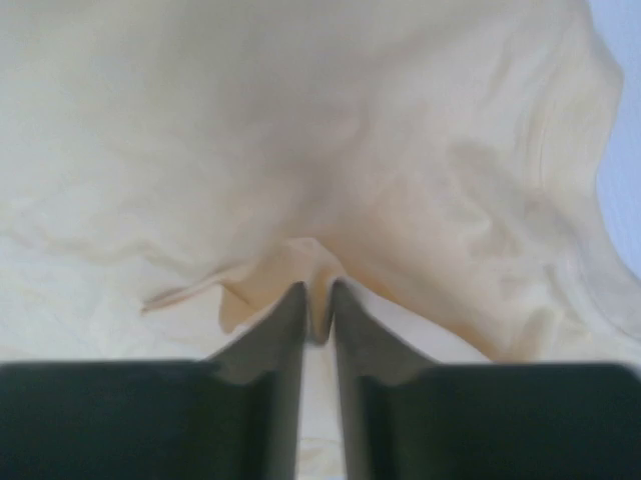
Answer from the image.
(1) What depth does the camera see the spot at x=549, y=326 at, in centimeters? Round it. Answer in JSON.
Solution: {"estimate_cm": 22}
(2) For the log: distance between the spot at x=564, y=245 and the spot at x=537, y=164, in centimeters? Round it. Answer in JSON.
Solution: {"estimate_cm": 5}
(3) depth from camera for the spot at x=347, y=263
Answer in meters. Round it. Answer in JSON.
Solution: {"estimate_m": 0.21}
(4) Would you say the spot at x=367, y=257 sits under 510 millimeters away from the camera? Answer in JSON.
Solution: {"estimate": true}
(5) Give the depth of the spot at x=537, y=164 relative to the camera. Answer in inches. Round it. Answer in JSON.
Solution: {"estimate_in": 7}
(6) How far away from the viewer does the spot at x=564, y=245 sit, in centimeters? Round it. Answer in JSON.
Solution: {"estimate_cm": 19}
